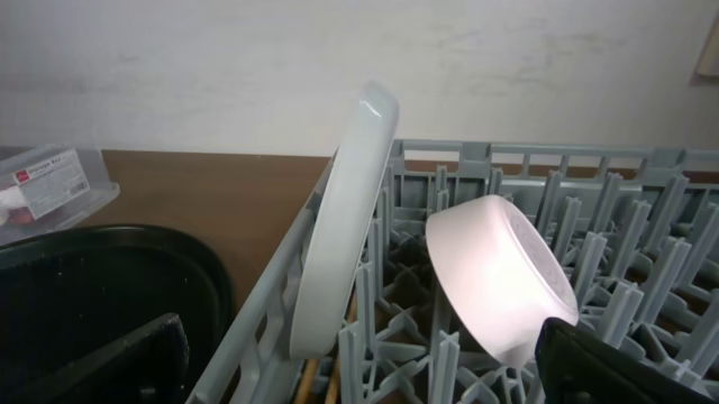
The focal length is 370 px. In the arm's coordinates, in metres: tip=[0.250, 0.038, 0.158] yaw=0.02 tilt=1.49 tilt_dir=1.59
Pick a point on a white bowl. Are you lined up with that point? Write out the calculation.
White bowl: pixel (498, 269)
Spot straight below the gripper: below the image
Gap right in the image ~ 0.079 m
Gap up in the image ~ 0.101 m
Image right, in the arm's axes = (cos(yaw), sin(yaw)) = (cos(0.02), sin(0.02)) = (1.000, 0.020)
Image up, in the arm's axes = (-sin(yaw), cos(yaw)) = (-0.020, 1.000)
Move = gap right * image right + gap up * image up = 0.079 * (1.000, 0.020) + 0.101 * (-0.020, 1.000) = (0.077, 0.103) m
New position = tip + move = (0.250, 0.038) + (0.077, 0.103) = (0.327, 0.141) m
Distance to move = sqrt(0.077**2 + 0.103**2) = 0.129 m
Lined up (within 0.02 m)? 0.129 >= 0.02, so no
